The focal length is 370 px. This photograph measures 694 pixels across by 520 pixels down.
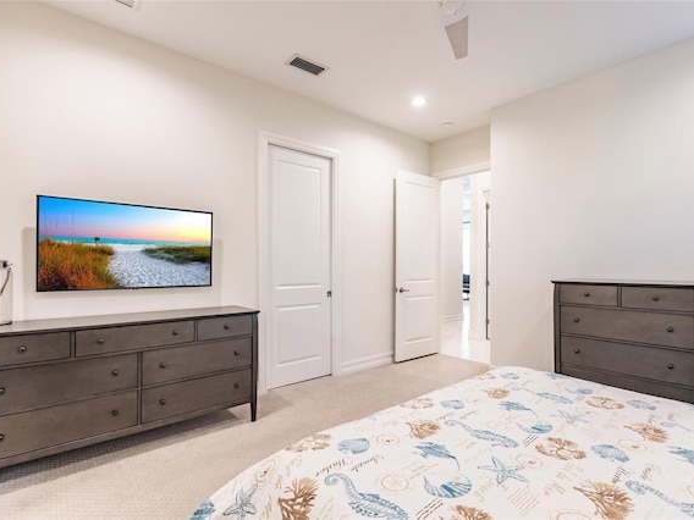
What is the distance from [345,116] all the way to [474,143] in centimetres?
166

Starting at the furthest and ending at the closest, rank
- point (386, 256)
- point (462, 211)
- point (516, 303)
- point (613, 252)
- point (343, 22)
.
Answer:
point (462, 211)
point (386, 256)
point (516, 303)
point (613, 252)
point (343, 22)

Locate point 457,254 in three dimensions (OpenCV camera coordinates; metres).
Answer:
(2.37, -0.12, 7.74)

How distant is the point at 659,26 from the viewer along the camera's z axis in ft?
8.26

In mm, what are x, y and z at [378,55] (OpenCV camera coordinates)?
(256, -1645, 2949)

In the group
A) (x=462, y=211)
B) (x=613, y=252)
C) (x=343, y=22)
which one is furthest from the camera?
(x=462, y=211)

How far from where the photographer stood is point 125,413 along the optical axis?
7.56 feet

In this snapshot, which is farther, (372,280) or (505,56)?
(372,280)

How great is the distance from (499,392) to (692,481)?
74cm

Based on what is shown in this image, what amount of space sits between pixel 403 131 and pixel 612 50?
2262 mm

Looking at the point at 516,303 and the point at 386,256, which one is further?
the point at 386,256

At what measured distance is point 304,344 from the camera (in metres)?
3.76

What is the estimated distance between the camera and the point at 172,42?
2.87 meters

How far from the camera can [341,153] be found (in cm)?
402

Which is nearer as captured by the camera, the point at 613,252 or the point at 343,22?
the point at 343,22

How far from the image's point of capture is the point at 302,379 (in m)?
3.74

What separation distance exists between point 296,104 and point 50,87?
1.91m

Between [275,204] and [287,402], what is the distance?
1.81 metres

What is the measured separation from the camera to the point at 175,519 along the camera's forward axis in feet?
5.76

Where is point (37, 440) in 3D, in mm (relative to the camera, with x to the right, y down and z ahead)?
(-1652, 964, 2033)

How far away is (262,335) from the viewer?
11.3 ft

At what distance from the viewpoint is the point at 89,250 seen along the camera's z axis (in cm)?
256

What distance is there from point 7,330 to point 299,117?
9.16 feet
